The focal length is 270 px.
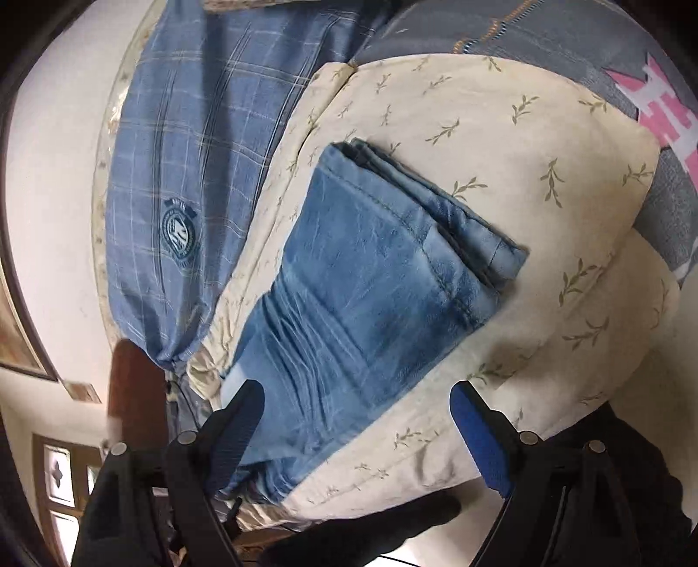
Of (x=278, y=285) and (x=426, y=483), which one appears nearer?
(x=426, y=483)

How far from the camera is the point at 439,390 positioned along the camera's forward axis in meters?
0.14

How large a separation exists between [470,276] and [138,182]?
66.9cm

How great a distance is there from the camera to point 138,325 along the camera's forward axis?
2.073 feet

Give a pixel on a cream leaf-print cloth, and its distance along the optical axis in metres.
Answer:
(545, 183), 0.097 metres

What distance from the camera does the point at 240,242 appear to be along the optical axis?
512 millimetres

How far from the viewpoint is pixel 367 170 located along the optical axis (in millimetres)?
169

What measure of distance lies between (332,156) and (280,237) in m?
0.17

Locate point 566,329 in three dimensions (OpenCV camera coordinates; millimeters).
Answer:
(99, 11, 96)

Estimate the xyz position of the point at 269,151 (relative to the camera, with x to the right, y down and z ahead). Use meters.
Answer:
(-0.145, -0.267, 0.391)

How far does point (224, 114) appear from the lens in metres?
0.35

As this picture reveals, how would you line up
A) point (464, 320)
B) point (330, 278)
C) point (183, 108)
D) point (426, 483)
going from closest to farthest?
point (464, 320)
point (426, 483)
point (330, 278)
point (183, 108)

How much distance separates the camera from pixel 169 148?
38.2 centimetres

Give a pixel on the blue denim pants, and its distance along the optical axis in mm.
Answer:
(371, 284), 181 mm

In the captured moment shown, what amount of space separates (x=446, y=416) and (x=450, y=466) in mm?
40

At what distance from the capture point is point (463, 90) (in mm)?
124

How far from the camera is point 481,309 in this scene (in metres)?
0.12

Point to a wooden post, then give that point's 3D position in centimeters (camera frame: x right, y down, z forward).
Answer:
[131,384], at (-99.5, 35.1, 85.7)

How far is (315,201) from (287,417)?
0.727 feet

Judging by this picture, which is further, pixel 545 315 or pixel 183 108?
pixel 183 108
